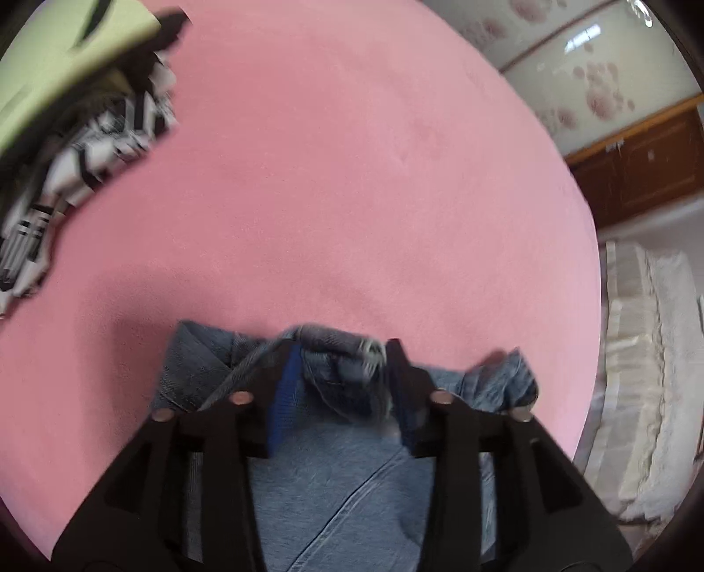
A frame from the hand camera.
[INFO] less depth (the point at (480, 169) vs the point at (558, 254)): the point at (480, 169)
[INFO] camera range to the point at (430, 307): 301 mm
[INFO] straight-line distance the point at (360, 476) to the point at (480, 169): 500 mm
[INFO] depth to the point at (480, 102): 525 mm
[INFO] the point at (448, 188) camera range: 365 mm
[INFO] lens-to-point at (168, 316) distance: 177 mm
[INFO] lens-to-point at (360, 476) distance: 198 mm
